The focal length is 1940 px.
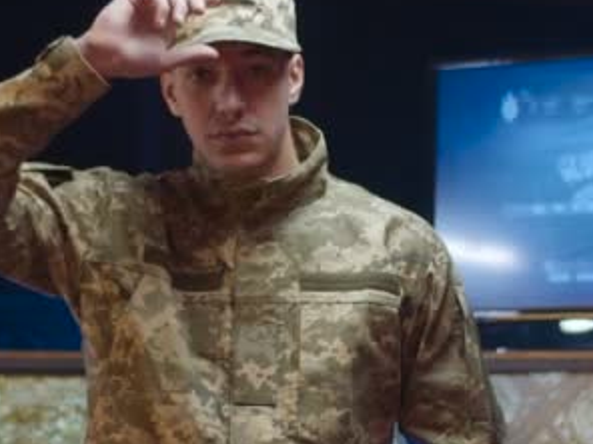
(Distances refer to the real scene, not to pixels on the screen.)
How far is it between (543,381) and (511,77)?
547mm

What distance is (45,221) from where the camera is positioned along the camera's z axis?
82.5 inches

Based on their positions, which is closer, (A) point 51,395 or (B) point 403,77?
(A) point 51,395

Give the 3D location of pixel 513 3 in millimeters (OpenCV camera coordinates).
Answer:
(462, -467, 4154)

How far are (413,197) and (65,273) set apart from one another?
6.80ft

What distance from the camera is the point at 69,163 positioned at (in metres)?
4.65

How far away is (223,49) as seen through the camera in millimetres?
2097

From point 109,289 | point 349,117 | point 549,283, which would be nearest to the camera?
point 109,289

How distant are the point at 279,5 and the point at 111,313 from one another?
15.3 inches

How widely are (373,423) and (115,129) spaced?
100 inches

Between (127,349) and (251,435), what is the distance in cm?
16

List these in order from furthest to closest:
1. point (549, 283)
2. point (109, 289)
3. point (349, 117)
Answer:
point (349, 117) → point (549, 283) → point (109, 289)

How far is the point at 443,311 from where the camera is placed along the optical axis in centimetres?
221

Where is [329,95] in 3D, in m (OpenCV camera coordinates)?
(0.07, -0.28, 4.22)

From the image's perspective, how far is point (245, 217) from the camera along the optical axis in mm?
2173

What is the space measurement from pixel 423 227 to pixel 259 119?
25 cm

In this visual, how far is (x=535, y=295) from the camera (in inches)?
129

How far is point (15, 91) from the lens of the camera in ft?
6.43

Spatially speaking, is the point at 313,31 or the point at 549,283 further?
the point at 313,31

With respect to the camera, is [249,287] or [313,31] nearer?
[249,287]

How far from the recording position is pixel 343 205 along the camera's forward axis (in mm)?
2210

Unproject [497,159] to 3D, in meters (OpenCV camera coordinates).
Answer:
(0.34, -0.11, 3.33)

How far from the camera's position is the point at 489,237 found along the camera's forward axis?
3319 millimetres
